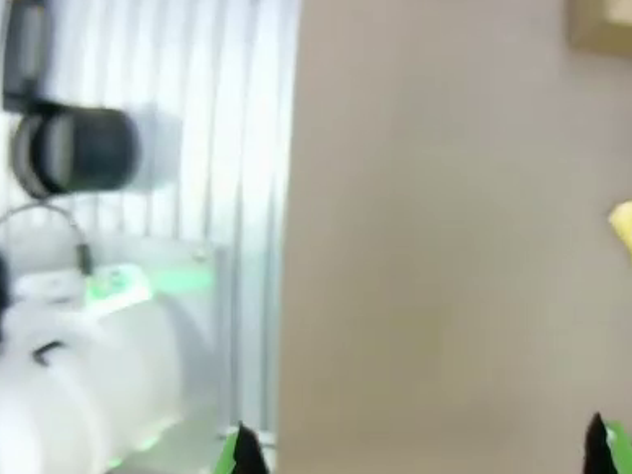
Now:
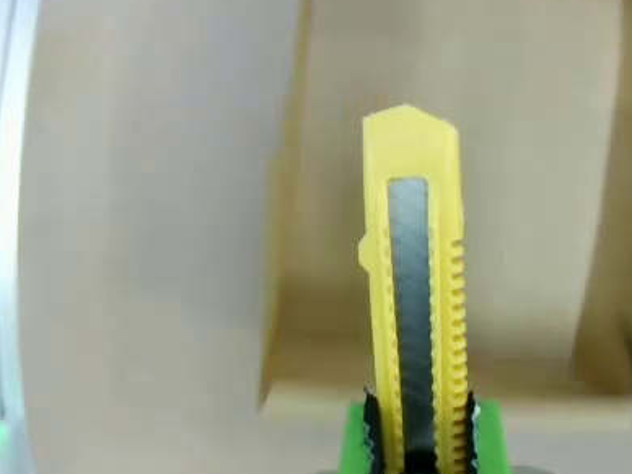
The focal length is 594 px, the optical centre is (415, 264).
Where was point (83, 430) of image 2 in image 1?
[351, 158]
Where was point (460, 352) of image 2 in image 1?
moved
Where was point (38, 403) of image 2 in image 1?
[300, 132]
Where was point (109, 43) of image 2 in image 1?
out of view
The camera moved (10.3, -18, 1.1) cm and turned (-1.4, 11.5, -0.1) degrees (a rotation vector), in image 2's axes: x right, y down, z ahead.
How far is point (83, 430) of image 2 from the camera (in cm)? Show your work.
In image 1: (351, 158)
Lens distortion: too large to triangulate
Depth by eye ~ 32.9 cm
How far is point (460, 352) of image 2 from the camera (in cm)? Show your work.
In image 1: it moved, so can't triangulate
Depth by eye ~ 14.3 cm
